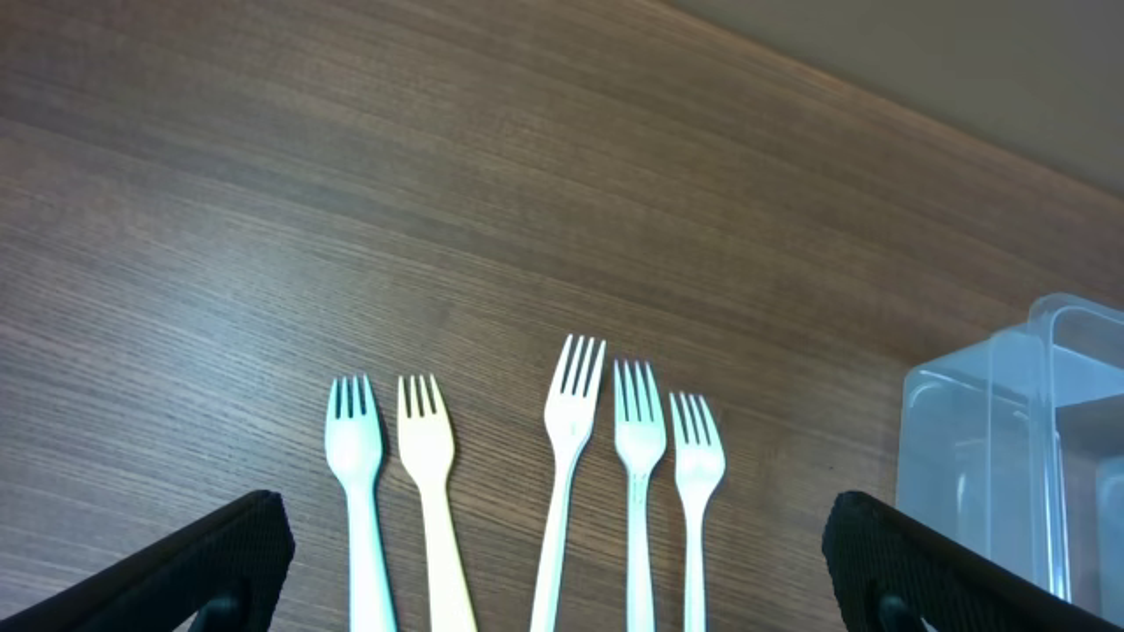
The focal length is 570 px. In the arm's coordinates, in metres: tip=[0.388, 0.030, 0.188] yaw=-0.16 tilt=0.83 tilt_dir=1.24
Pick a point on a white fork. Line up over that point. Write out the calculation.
White fork: at (571, 401)
Spot straight below the gripper: (483, 524)
Gap right in the image ≈ 0.042 m
Gap up in the image ≈ 0.064 m
Image right, in the arm's axes = (cos(yaw), sin(yaw)) = (cos(-0.16), sin(-0.16)) = (0.987, -0.159)
Image up, in the arm's axes = (-sin(yaw), cos(yaw)) = (0.159, 0.987)
Move = gap right × image right + gap up × image up = 0.042 × (0.987, -0.159) + 0.064 × (0.159, 0.987) = (0.052, 0.056) m
Goal = tip + move = (0.388, 0.030) + (0.052, 0.056) = (0.440, 0.086) m
Distance to move = √(0.052² + 0.056²) = 0.076 m
Lined up to begin with (within 0.02 m)? 0.076 ≥ 0.02, so no
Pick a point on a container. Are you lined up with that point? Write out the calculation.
Container: at (1012, 404)
Spot straight below the gripper: (483, 524)
Gap right in the image ≈ 0.246 m
Gap up in the image ≈ 0.057 m
Image right, in the arm's axes = (cos(yaw), sin(yaw)) = (cos(-0.16), sin(-0.16)) = (0.987, -0.159)
Image up, in the arm's axes = (-sin(yaw), cos(yaw)) = (0.159, 0.987)
Move = gap right × image right + gap up × image up = 0.246 × (0.987, -0.159) + 0.057 × (0.159, 0.987) = (0.252, 0.017) m
Goal = tip + move = (0.388, 0.030) + (0.252, 0.017) = (0.640, 0.047) m
Distance to move = √(0.252² + 0.017²) = 0.253 m
Lined up (within 0.02 m)? 0.253 ≥ 0.02, so no
